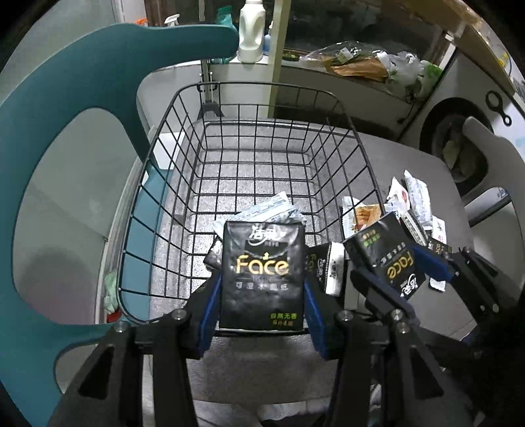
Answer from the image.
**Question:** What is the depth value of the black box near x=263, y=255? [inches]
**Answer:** About 4.5 inches

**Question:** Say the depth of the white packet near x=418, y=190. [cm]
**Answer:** About 29.4 centimetres

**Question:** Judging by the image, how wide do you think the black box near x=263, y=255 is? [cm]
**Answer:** About 4.7 centimetres

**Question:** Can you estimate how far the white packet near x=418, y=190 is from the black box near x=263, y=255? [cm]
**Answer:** About 35.7 centimetres

